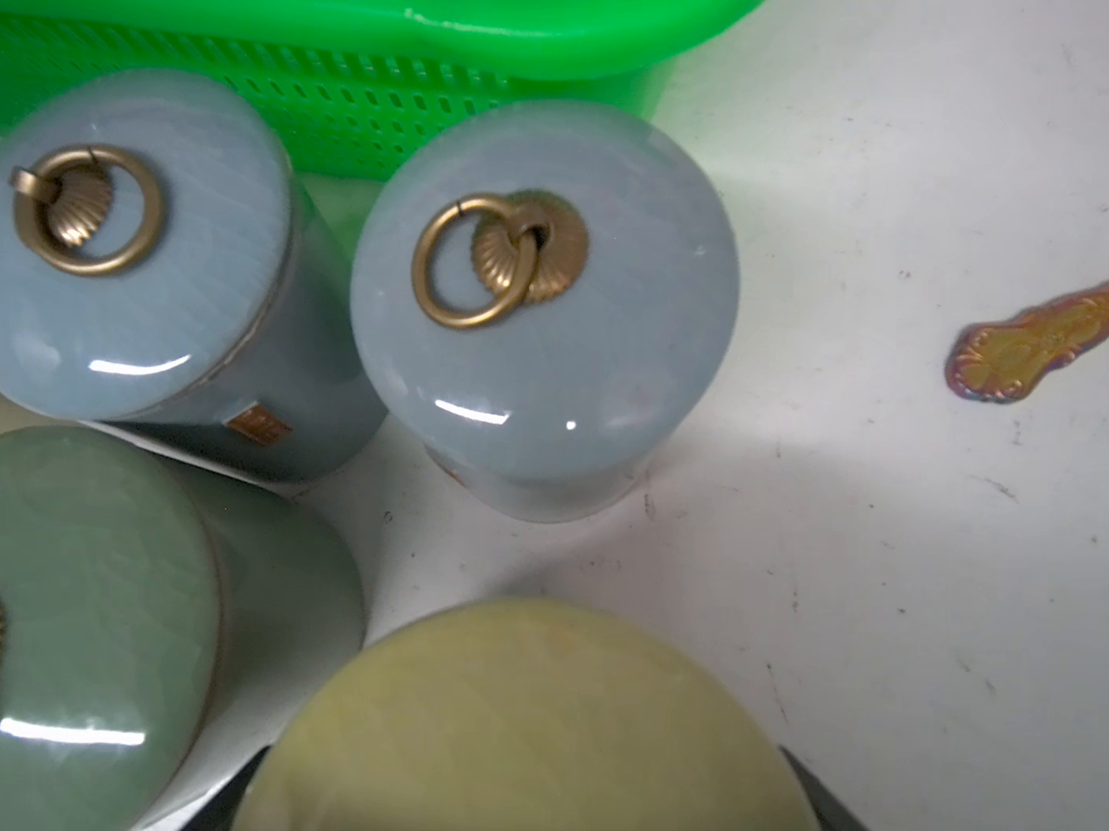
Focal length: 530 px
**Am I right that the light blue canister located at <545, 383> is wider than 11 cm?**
No.

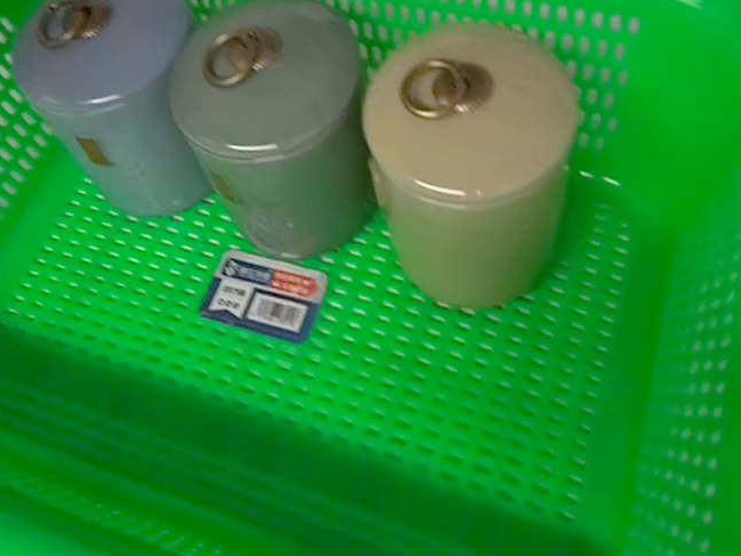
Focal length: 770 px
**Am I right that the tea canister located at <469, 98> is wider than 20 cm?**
No.

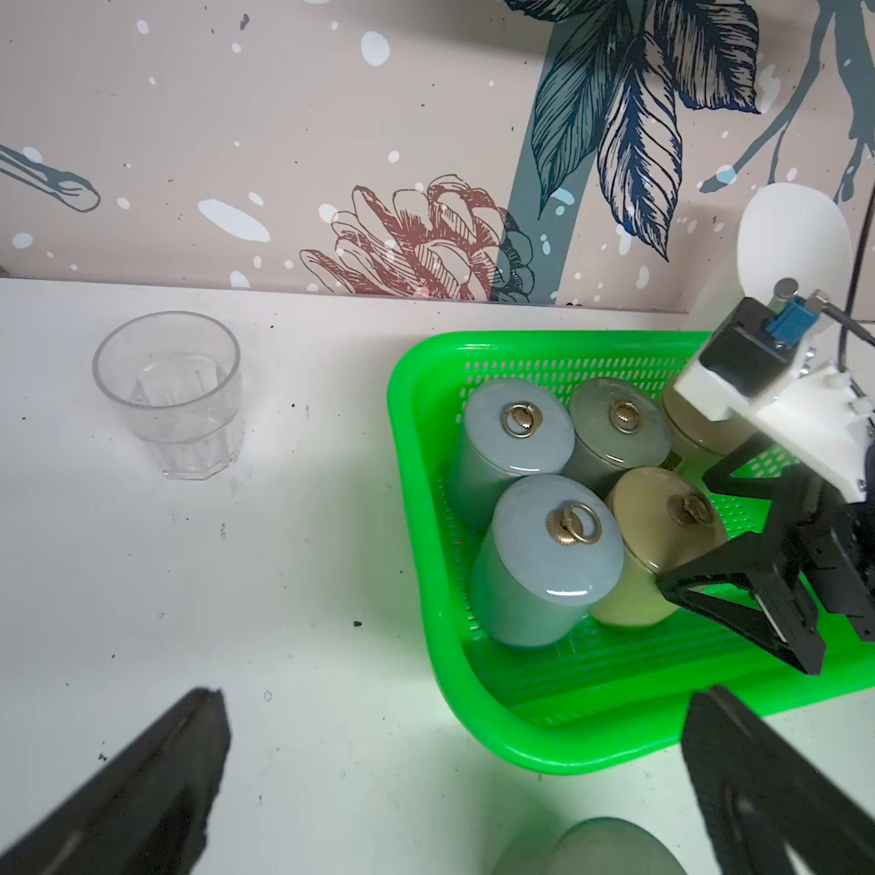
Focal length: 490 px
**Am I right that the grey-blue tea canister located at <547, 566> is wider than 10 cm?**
No.

